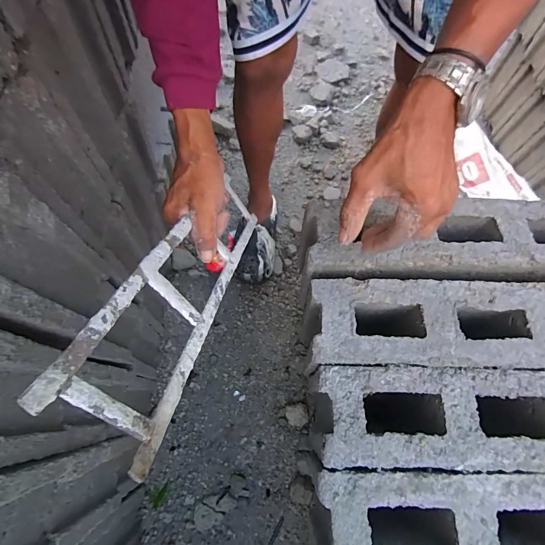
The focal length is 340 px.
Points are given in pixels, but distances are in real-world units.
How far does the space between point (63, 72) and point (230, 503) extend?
2.487ft

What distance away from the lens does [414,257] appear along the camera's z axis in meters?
0.394

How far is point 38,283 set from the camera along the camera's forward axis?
294mm

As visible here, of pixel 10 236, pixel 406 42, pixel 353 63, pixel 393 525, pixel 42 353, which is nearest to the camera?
pixel 10 236

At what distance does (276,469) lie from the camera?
70.5cm

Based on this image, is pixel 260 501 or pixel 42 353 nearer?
pixel 42 353

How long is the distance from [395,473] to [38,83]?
0.479 metres

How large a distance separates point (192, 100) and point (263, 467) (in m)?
0.690

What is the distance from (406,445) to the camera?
1.093 feet

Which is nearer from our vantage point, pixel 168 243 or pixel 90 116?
pixel 168 243

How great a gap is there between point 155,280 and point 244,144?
1.549 feet

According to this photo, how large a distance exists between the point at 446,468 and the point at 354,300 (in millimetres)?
185

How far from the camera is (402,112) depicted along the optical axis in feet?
0.901

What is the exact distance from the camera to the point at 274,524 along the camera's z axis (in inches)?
26.45

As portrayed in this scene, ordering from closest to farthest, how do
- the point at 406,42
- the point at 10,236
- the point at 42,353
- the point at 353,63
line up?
the point at 10,236 < the point at 42,353 < the point at 406,42 < the point at 353,63

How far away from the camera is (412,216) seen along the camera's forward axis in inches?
11.09

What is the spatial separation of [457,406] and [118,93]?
603 millimetres

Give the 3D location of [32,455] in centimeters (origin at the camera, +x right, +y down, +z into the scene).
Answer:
(-20.4, 15.5, 28.5)

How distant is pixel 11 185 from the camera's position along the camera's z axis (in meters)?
0.240

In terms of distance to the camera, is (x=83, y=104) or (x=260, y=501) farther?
(x=260, y=501)

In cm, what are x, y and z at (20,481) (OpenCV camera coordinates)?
(-19.4, 16.1, 25.7)

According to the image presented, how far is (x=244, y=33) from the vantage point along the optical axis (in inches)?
17.69

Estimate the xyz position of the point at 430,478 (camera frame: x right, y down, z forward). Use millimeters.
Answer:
(153, 199, 325)
